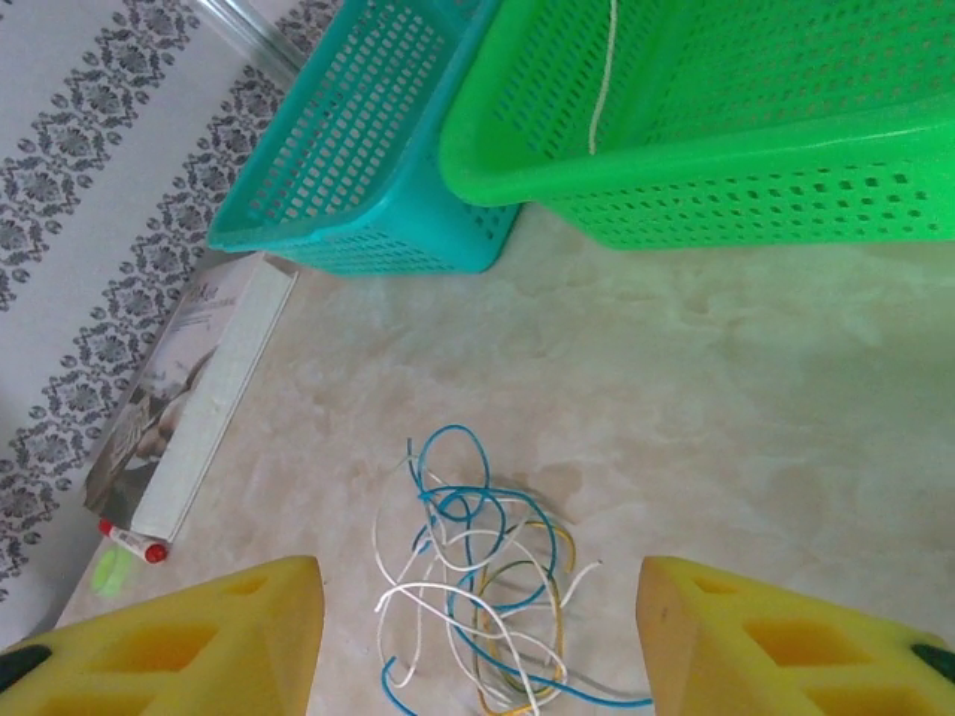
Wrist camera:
1. To get my fingers lined up with the green basket located at 787,167, which way and how far do I move sideways? Give it in mm. Tell me briefly.
My estimate is 86 millimeters right.
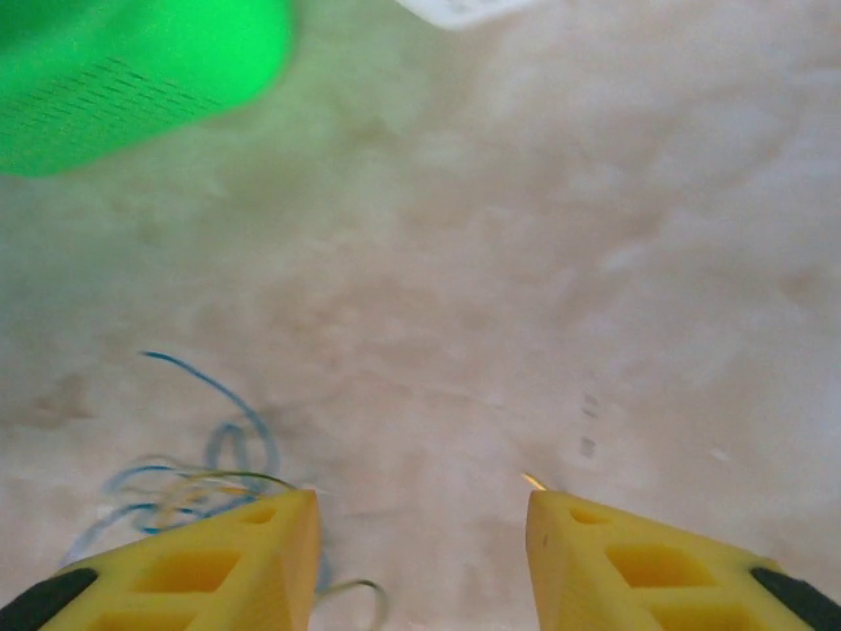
2. To get my fingers lined up with the green plastic basket located at 100,75, which way and how far do I move sideways? Give it in mm. Tell me briefly.
My estimate is 118 millimeters left.
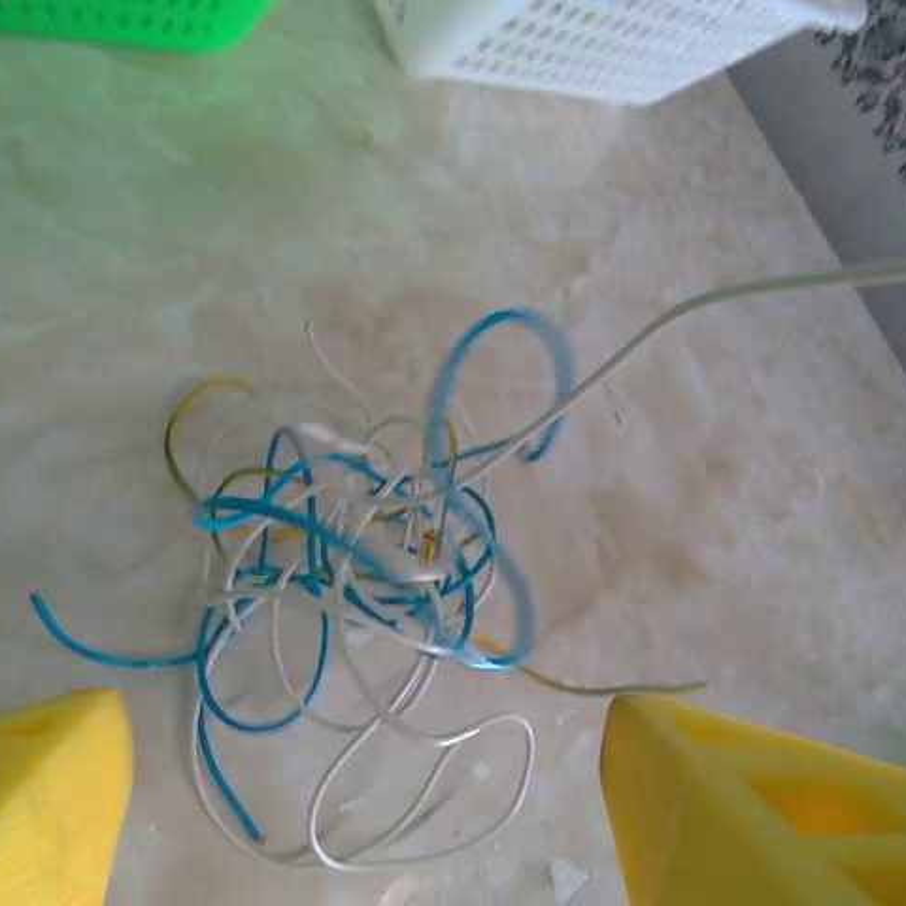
3. To get my fingers lined up with the white basket located at 620,51, which way and how far do I move sideways? Give it in mm. Tell me briefly.
My estimate is 113 millimeters right.
